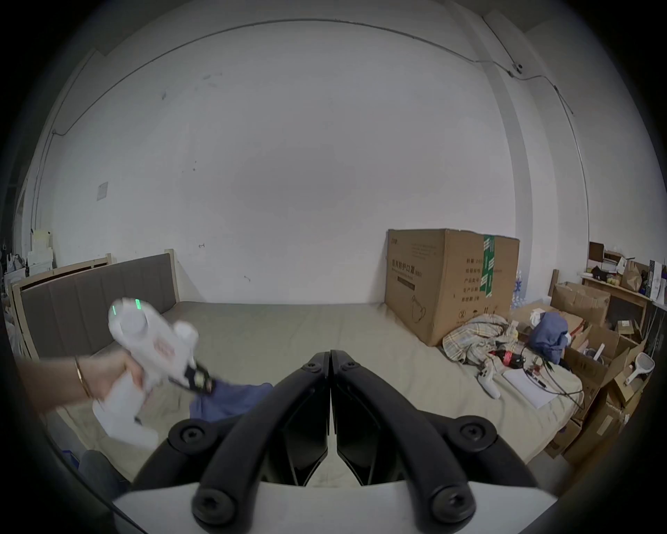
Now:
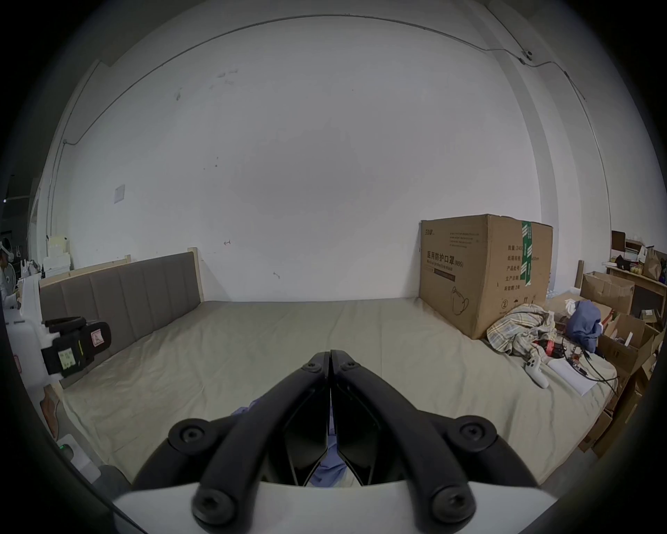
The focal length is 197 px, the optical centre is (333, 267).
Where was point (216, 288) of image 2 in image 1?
[191, 289]
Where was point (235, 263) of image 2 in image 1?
[208, 265]
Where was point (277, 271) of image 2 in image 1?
[247, 274]
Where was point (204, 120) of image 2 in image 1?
[185, 122]
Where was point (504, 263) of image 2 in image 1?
[462, 275]
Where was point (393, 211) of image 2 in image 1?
[361, 219]
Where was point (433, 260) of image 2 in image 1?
[397, 268]
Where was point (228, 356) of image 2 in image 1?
[197, 355]
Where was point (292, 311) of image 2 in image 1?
[260, 314]
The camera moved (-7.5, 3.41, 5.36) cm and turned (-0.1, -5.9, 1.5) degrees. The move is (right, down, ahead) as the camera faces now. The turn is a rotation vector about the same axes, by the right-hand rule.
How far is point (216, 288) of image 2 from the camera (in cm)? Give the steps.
In image 1: (191, 289)
Lens distortion: too large to triangulate
Depth ≈ 120.0 cm
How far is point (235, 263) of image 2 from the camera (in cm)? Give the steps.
In image 1: (208, 265)
Lens distortion: too large to triangulate
Depth ≈ 117.6 cm
